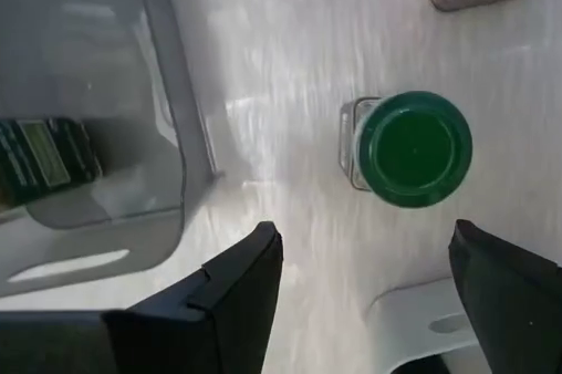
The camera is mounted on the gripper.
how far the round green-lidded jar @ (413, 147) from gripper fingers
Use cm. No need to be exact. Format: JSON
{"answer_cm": 4}
